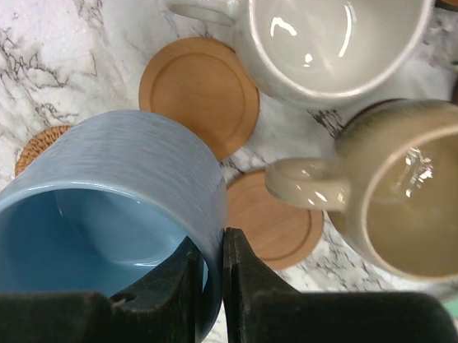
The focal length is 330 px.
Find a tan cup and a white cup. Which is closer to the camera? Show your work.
Tan cup: at (410, 200), depth ≈ 23.8 cm
White cup: at (328, 43), depth ≈ 21.1 cm
Depths: 21.1 < 23.8
Closer to the camera: white cup
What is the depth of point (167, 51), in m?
0.229
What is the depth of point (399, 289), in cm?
28.5
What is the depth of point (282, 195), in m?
0.180
